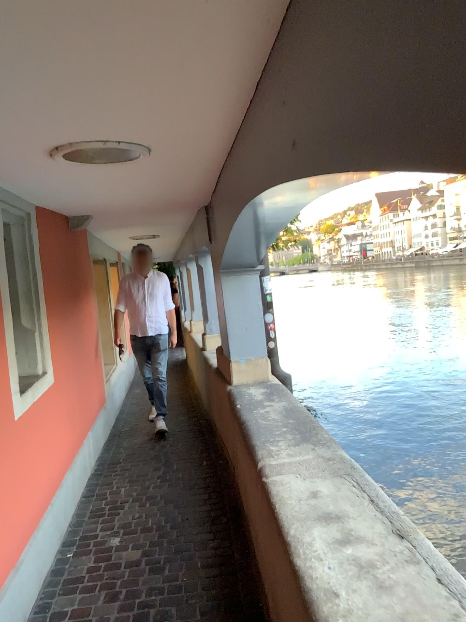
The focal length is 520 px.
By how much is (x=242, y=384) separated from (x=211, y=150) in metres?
2.09

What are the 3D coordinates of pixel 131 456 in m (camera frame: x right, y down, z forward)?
(-0.86, 1.30, 4.43)

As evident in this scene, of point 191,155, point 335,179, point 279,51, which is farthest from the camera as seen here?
point 191,155

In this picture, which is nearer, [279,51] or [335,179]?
[335,179]

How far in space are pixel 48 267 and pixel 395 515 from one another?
2.70 m

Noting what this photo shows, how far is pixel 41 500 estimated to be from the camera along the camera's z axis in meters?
2.86

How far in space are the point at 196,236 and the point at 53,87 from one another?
10.2 ft

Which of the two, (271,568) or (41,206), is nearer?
(271,568)

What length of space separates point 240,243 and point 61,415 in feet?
5.42

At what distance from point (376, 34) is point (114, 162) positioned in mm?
1762

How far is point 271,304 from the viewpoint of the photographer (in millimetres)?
4164

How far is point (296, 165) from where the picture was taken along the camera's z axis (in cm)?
110

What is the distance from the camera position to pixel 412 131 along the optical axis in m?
0.55

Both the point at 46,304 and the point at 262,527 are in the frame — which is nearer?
the point at 262,527

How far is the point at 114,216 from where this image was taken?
13.6 feet

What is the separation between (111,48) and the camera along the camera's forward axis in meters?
1.11

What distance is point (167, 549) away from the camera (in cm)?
288

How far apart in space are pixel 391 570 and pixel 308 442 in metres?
1.08

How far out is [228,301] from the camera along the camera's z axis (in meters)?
3.88

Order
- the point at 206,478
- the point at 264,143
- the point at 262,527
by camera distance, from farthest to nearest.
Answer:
the point at 206,478 > the point at 262,527 > the point at 264,143

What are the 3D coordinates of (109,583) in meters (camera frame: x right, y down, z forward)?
(-0.62, 1.40, 2.60)

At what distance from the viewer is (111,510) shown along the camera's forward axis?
3.42 metres

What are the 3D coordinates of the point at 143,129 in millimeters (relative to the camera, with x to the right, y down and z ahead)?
(-299, -591, 1744)
